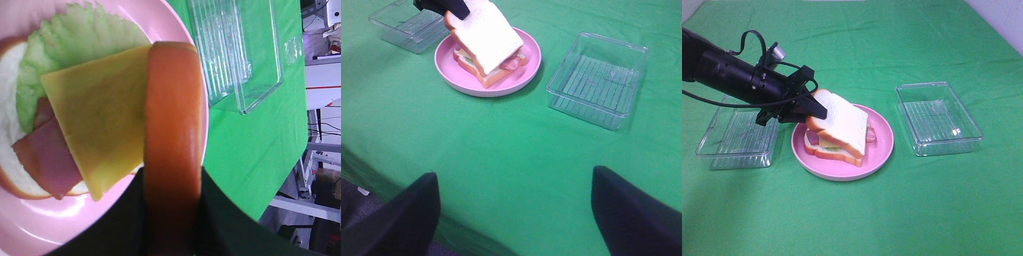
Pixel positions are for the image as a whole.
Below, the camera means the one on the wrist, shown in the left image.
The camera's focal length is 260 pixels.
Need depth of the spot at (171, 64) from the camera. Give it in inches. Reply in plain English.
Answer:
Looking through the camera, the spot at (171, 64) is about 3 inches away.
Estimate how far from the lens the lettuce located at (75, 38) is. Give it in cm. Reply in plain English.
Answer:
The camera is separated from the lettuce located at (75, 38) by 16 centimeters.
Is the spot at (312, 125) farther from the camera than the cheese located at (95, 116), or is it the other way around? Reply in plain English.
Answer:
Checking the spot at (312, 125) against the cheese located at (95, 116), the farther from the camera turns out to be the spot at (312, 125).
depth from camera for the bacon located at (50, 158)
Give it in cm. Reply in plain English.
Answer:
Along the camera's viewing axis, the bacon located at (50, 158) is 14 centimeters out.
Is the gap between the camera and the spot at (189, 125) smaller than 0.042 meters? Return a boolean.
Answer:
false
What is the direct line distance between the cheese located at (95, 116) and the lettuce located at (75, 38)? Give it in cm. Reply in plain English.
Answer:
The distance of the cheese located at (95, 116) from the lettuce located at (75, 38) is about 6 centimeters.
